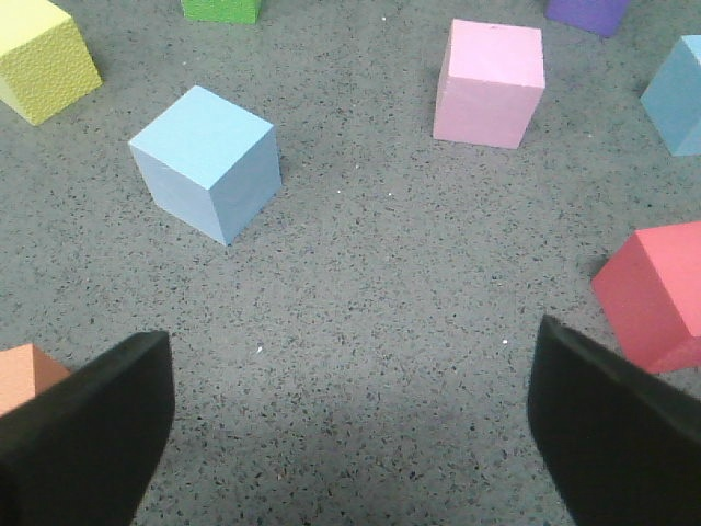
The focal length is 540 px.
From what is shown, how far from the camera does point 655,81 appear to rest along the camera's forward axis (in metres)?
0.407

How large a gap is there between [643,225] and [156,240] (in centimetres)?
32.1

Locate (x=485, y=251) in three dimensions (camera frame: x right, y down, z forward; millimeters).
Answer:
(87, 8, 348)

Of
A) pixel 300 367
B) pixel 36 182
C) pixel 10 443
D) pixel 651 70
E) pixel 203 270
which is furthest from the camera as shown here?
pixel 651 70

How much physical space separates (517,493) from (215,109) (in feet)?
0.883

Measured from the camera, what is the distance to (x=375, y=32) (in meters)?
0.462

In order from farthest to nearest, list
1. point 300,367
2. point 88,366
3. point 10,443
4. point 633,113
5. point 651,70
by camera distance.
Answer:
point 651,70
point 633,113
point 300,367
point 88,366
point 10,443

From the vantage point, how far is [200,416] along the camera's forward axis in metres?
0.287

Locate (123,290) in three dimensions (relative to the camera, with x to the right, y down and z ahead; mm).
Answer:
(-137, 31, 324)

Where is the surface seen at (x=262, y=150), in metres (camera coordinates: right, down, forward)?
(-0.053, -0.053, 0.323)

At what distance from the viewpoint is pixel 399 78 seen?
432mm

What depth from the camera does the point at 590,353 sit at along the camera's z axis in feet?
0.289

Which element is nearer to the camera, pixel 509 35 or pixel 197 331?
pixel 197 331

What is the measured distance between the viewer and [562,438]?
0.093 meters

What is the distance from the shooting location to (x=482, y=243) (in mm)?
351

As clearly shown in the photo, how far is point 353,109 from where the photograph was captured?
412mm

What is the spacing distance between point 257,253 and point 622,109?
0.995ft

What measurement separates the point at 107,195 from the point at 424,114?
0.767 ft

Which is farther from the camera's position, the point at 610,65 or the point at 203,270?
the point at 610,65

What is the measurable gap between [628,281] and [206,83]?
0.326m

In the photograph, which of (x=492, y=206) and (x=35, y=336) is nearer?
(x=35, y=336)

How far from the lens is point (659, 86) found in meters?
0.403

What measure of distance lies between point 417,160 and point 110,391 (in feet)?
1.072
